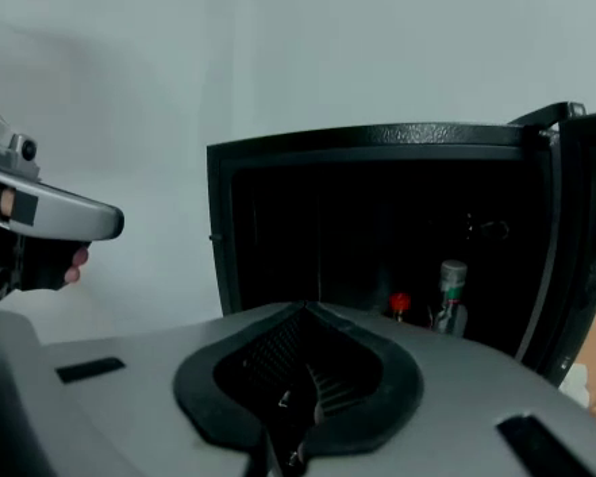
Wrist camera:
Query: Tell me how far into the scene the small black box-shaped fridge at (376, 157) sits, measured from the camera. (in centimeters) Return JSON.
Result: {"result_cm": 15.9}
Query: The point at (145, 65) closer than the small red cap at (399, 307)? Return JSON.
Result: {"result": false}
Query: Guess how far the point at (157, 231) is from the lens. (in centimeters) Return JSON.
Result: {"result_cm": 49.9}
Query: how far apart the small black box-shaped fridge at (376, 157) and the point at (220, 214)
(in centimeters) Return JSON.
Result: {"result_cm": 17.8}
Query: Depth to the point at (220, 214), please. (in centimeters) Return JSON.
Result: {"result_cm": 22.9}
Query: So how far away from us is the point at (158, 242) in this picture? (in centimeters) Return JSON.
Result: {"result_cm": 50.7}
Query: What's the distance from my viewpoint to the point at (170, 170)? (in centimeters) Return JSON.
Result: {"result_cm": 50.9}
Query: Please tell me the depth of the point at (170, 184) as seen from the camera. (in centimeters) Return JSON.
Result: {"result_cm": 51.7}
